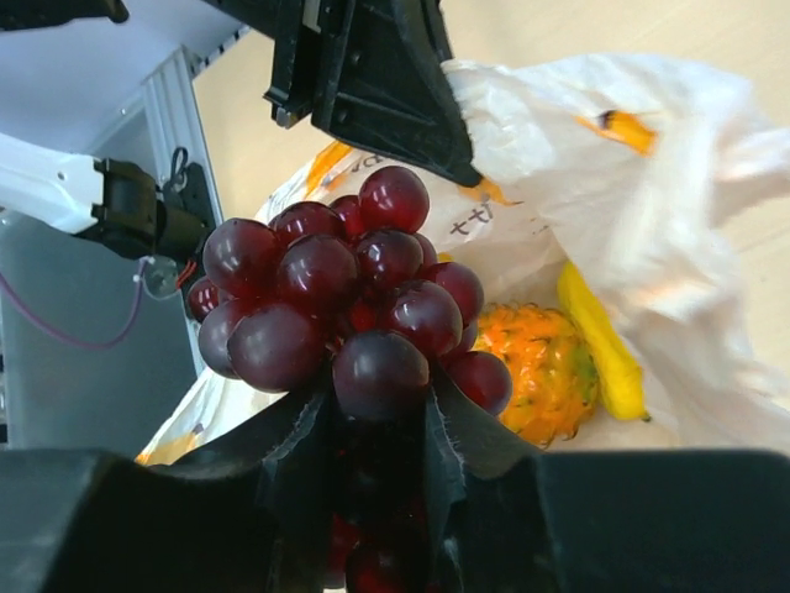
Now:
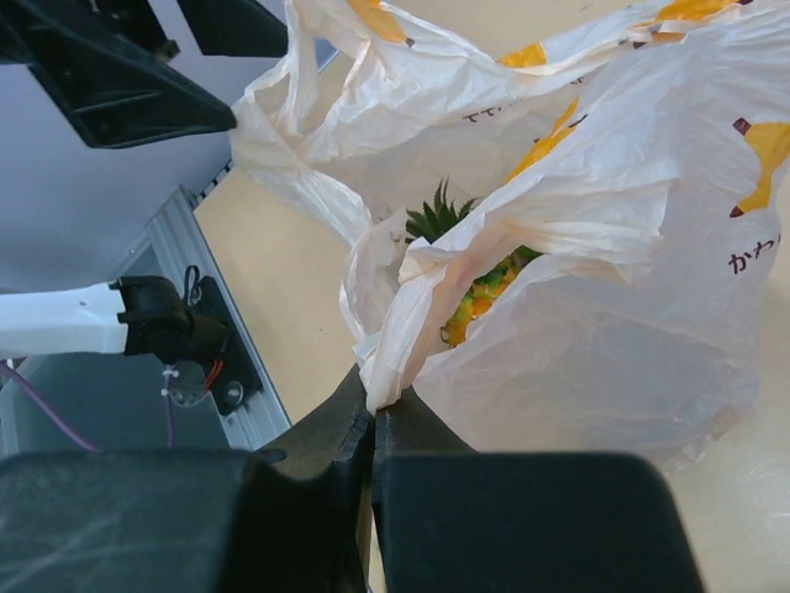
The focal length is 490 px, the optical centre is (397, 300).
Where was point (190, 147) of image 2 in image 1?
[196, 1]
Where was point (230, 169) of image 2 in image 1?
[239, 37]
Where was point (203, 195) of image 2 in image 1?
[206, 62]
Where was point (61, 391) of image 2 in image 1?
[42, 245]
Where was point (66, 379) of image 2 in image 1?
[47, 235]
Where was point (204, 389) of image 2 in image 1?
[175, 286]
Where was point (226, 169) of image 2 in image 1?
[235, 36]
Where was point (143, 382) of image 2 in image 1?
[119, 260]
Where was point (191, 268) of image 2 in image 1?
[180, 150]
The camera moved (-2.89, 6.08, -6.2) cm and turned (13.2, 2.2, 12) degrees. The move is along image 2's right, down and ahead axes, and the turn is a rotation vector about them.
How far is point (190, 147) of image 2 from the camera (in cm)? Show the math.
Same point in image 1: (196, 1)
Lens distortion: small
Corrected for the turn = (196, 1) rotated by (-13.2, -2.2, -12) degrees = (151, 179)
Parallax in x = 151 − 190 = -39 px
Pixels from centre = 151 − 397 = -246 px
Depth = (focal length × move right − pixels from centre × move ahead) ÷ parallax = (490 × (-2.89) − (-246) × (-6.2)) ÷ (-39) = (-1416.1 − 1525.2) ÷ (-39) = -2941.3 ÷ (-39) = 75.4 cm
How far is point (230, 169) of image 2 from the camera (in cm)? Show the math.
Same point in image 1: (239, 37)
Lens distortion: small
Corrected for the turn = (239, 37) rotated by (-13.2, -2.2, -12) degrees = (195, 202)
Parallax in x = 195 − 230 = -35 px
Pixels from centre = 195 − 397 = -202 px
Depth = (focal length × move right − pixels from centre × move ahead) ÷ parallax = (490 × (-2.89) − (-202) × (-6.2)) ÷ (-35) = (-1416.1 − 1252.4) ÷ (-35) = -2668.5 ÷ (-35) = 76.2 cm
